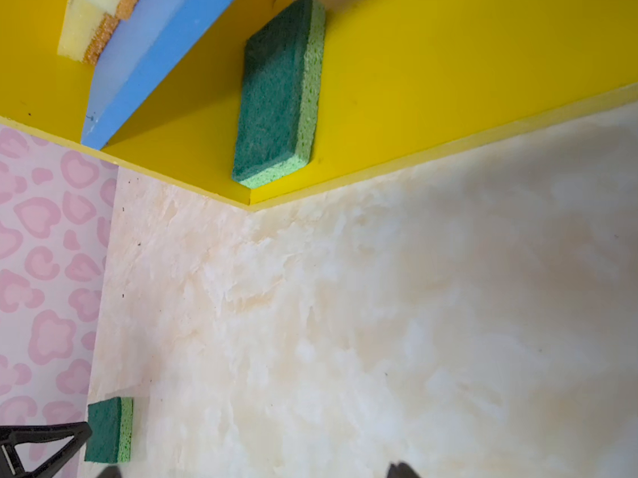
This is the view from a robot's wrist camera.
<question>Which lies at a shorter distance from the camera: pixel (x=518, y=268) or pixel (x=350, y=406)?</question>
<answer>Pixel (x=518, y=268) is closest.</answer>
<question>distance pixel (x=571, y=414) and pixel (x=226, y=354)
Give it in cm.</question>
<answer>Straight line: 23.2 cm.</answer>
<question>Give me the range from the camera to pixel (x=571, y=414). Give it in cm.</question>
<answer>Somewhere near 15.2 cm.</answer>
